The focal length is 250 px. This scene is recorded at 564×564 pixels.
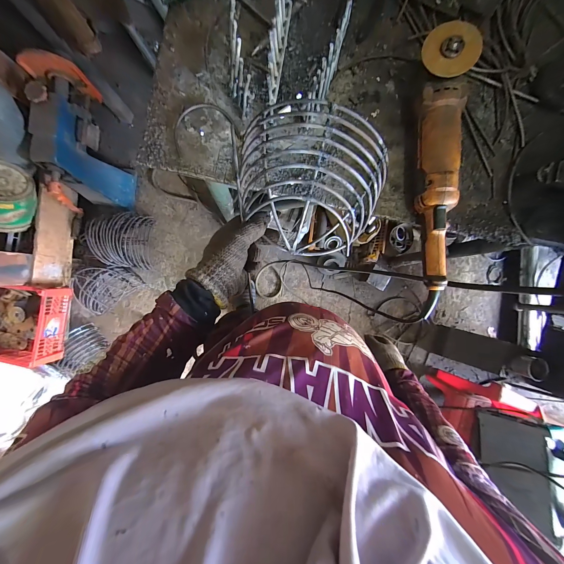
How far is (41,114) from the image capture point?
0.839 meters

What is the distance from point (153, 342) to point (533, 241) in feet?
2.030

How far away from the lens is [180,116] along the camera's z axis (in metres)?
0.414

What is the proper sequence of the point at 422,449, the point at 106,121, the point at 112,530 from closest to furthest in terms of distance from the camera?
the point at 112,530 < the point at 422,449 < the point at 106,121

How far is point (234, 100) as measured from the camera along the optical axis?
42.5 centimetres

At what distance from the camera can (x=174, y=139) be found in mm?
414

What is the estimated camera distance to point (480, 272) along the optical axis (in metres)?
1.333

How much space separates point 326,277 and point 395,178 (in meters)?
0.882

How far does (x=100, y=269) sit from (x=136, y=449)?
51.33 inches

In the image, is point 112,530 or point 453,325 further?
point 453,325

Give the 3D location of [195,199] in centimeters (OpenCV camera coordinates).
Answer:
(-44.1, -42.1, 129.2)

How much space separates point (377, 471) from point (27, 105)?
141.6 cm

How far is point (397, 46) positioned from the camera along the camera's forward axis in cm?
44.3

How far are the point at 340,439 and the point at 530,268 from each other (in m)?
1.654

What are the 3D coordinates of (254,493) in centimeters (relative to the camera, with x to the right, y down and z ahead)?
(-1.6, 12.1, 14.5)

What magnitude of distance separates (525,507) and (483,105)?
1.275 meters

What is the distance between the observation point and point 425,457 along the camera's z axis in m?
0.207

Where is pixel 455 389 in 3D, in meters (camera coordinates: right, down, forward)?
(0.810, 0.501, 1.186)

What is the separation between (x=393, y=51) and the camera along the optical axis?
0.444 m

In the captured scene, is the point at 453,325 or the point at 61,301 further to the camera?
the point at 453,325

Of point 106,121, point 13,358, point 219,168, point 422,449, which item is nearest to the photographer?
point 422,449

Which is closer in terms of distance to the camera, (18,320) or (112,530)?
(112,530)

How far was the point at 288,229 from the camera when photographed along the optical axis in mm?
1142
